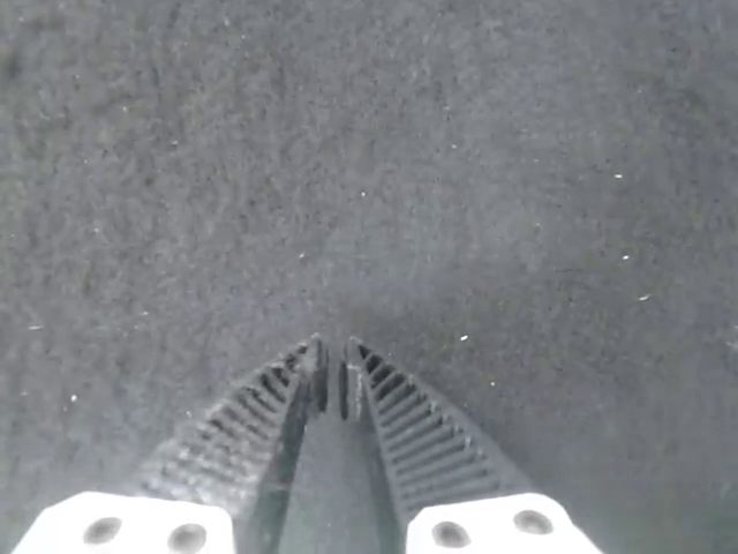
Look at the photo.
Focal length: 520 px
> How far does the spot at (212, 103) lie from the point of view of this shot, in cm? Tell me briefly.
The spot at (212, 103) lies at roughly 15.1 cm from the camera.
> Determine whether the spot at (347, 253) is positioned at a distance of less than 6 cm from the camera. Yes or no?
No.
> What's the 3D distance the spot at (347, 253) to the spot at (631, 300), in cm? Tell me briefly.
The distance from the spot at (347, 253) to the spot at (631, 300) is 8.6 cm.
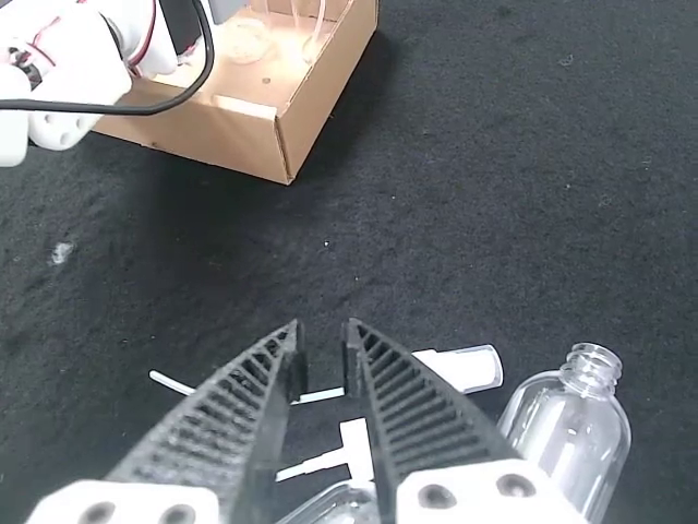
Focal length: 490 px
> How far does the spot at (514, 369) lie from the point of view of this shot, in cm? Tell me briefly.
The spot at (514, 369) lies at roughly 21.9 cm from the camera.
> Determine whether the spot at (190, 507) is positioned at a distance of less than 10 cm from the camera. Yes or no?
Yes.
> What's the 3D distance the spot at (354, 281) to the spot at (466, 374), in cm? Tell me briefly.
The distance from the spot at (354, 281) to the spot at (466, 374) is 7.0 cm.
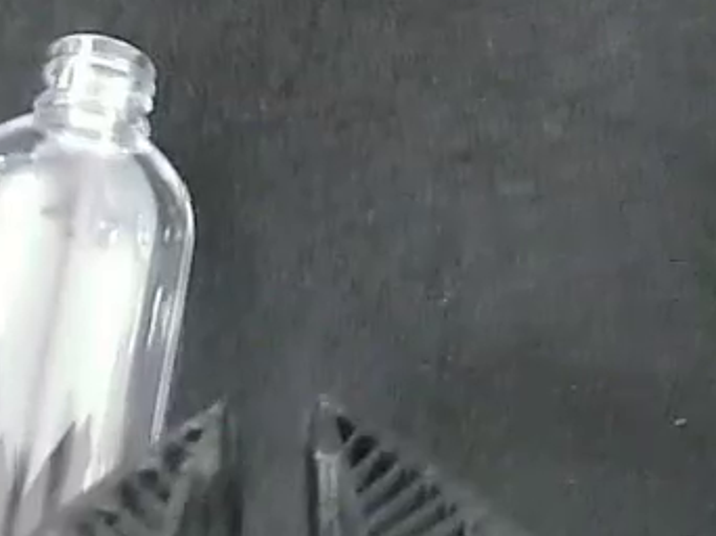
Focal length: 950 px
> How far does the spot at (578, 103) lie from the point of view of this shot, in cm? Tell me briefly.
The spot at (578, 103) lies at roughly 19.7 cm from the camera.
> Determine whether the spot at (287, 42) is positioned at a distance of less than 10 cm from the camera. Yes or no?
No.
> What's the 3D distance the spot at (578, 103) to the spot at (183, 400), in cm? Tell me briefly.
The distance from the spot at (578, 103) to the spot at (183, 400) is 9.9 cm.
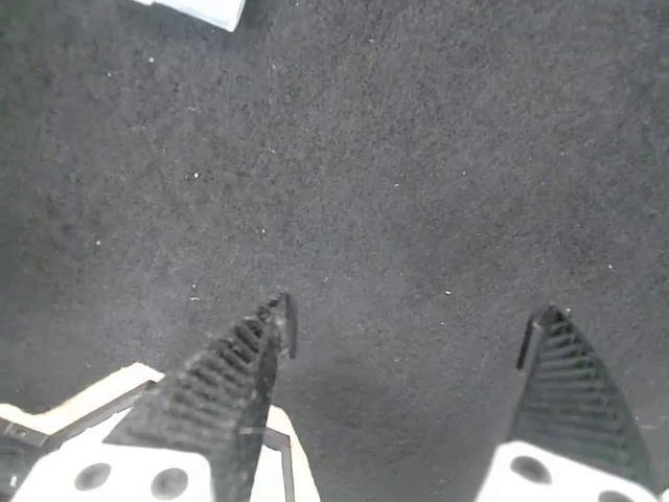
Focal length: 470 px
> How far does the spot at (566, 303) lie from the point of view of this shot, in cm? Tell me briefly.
The spot at (566, 303) lies at roughly 18.7 cm from the camera.
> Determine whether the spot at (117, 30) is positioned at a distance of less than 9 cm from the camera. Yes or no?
No.
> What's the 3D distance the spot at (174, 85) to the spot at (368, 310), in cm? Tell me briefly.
The distance from the spot at (174, 85) to the spot at (368, 310) is 10.9 cm.
